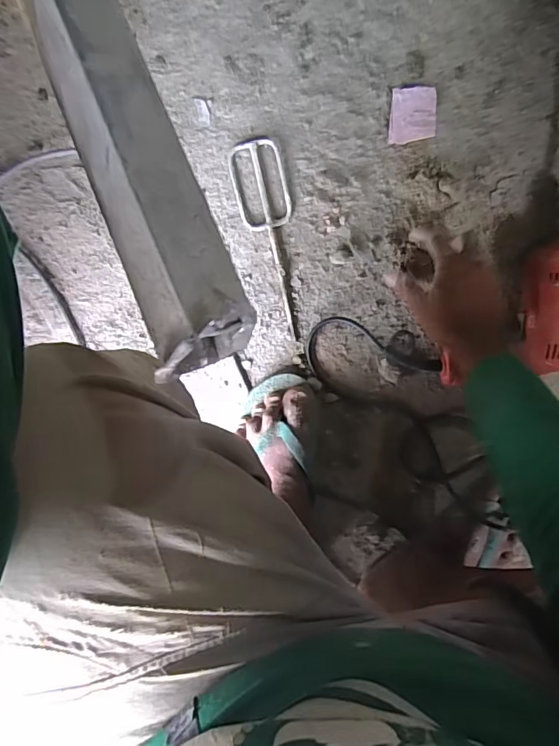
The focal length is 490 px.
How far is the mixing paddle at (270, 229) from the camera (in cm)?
59.6
